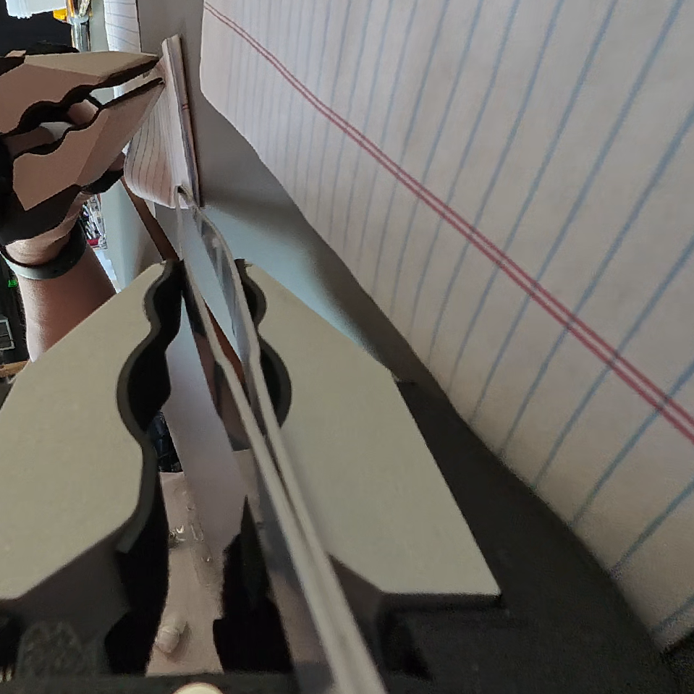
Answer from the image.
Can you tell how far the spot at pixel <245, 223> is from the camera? Approx. 7.0 in
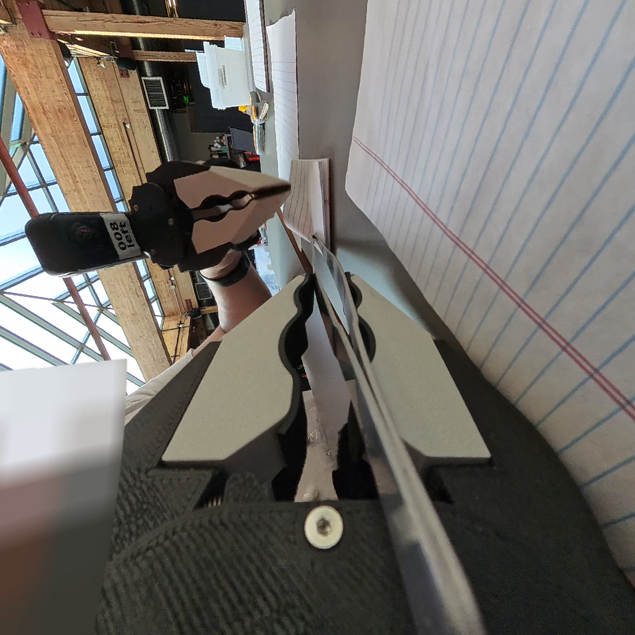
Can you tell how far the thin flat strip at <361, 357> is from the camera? Approx. 3.6 in
